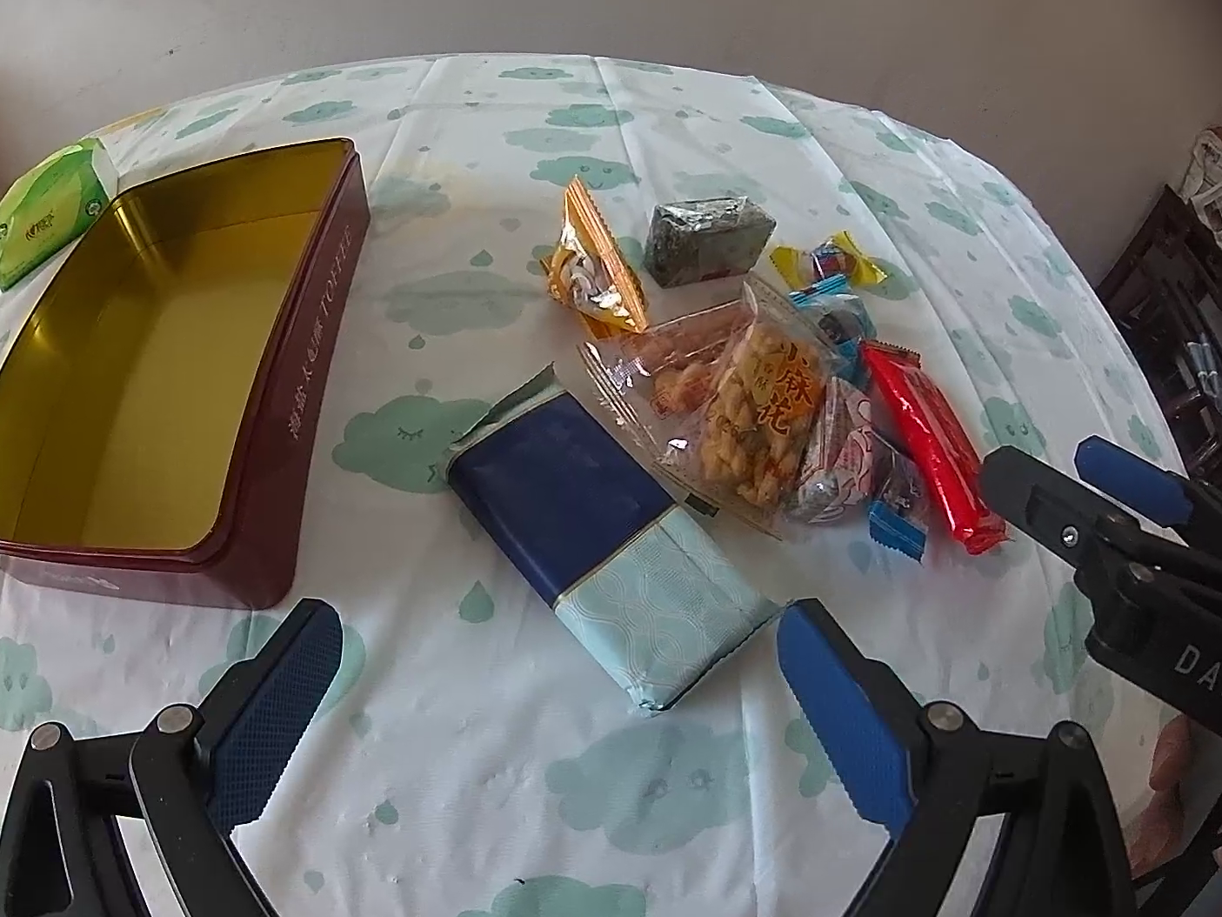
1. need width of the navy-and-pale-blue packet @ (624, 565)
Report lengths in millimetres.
54
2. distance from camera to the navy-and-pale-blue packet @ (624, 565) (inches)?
6
